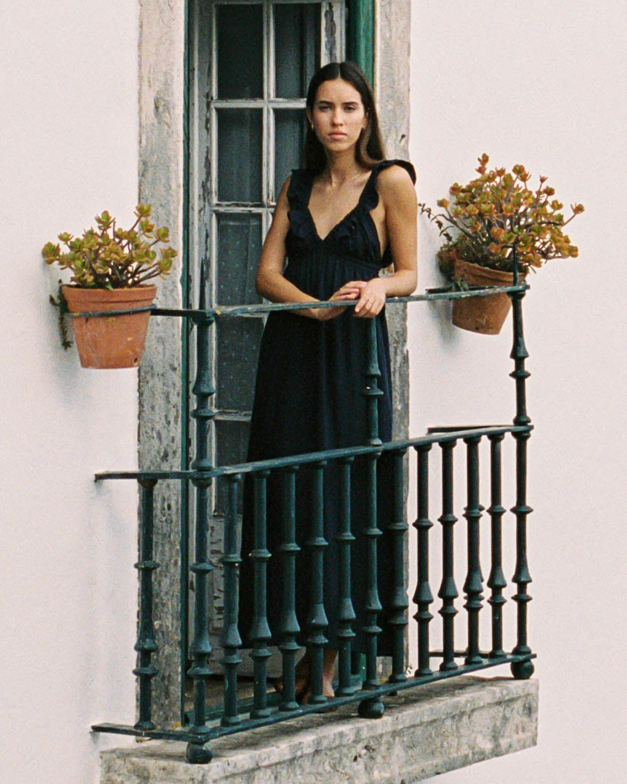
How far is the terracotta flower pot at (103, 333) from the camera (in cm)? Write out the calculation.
Edge pixels: (61, 289), (156, 289)
Physical size: about 25.2 cm
Apparent size = 156 - 61 = 95 px
Focal length: about 2510 px
Depth = focal length * physical size / apparent size = 2510 * 25.2 / 95 = 665.8 cm
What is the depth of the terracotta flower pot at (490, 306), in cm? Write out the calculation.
Edge pixels: (481, 266), (481, 334)
Physical size: about 23.5 cm
Apparent size = 334 - 266 = 68 px
Depth = focal length * physical size / apparent size = 2510 * 23.5 / 68 = 867.4 cm
